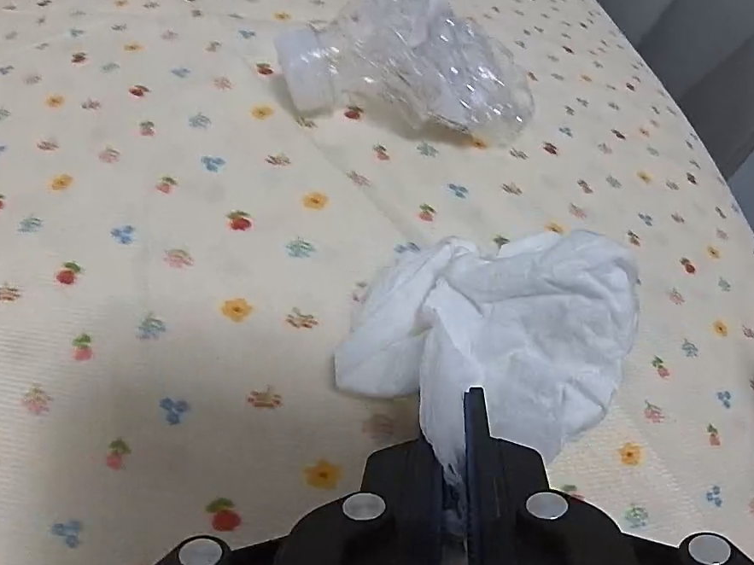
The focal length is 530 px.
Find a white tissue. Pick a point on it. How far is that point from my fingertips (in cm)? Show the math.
Where the fingertips would meet: at (446, 409), depth ≈ 13.1 cm
White tissue: at (535, 324), depth ≈ 13.7 cm
Forward = object depth - fingertip depth = 13.7 - 13.1 = 0.6 cm
Right of the fingertips ≈ 2.3 cm
Down from the fingertips ≈ -2.1 cm
Straight-line distance = sqrt(forward^2 + right^2 + down^2) = sqrt(0.6^2 + 2.3^2 + (-2.1)^2) = 3.2 cm
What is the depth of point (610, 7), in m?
0.669
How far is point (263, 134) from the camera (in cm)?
17.8
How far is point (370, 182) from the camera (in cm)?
17.9
